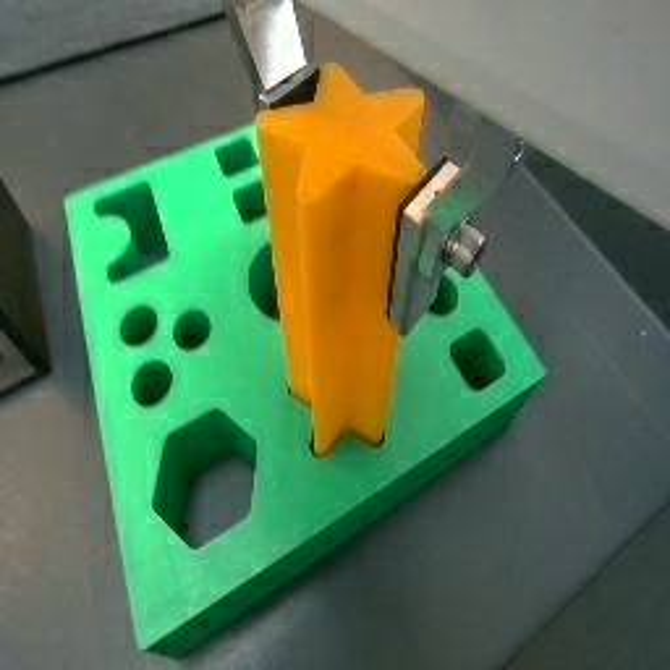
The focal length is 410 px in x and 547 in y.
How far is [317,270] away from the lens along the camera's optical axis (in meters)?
0.13

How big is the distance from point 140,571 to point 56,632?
3.13 inches

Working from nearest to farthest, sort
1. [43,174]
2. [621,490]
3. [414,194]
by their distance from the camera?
[414,194] → [621,490] → [43,174]

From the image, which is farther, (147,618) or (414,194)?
(147,618)

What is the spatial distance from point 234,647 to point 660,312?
13.54 inches

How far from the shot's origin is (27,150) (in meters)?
0.37

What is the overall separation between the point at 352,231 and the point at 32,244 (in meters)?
0.32

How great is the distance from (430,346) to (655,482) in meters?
0.16

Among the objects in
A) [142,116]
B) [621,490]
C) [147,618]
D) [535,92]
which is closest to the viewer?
[535,92]

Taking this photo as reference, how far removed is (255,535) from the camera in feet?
0.62

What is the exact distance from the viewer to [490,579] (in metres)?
0.23

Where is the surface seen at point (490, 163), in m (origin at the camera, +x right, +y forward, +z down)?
(0.036, 0.089, -0.028)

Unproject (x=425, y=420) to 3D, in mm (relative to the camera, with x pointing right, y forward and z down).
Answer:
(52, 216, 34)

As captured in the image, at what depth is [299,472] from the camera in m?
0.20

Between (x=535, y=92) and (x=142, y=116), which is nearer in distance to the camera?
(x=535, y=92)

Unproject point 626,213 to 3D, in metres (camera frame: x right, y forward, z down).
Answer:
(0.229, 0.310, -0.070)

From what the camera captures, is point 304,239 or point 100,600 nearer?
point 304,239

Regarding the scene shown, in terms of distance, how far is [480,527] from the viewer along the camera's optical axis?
0.24 m

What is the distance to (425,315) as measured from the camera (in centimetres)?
24.4

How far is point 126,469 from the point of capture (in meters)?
0.20

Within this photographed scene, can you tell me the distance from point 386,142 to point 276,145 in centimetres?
3.3

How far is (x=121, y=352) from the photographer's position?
228 millimetres

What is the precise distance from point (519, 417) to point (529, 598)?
84mm
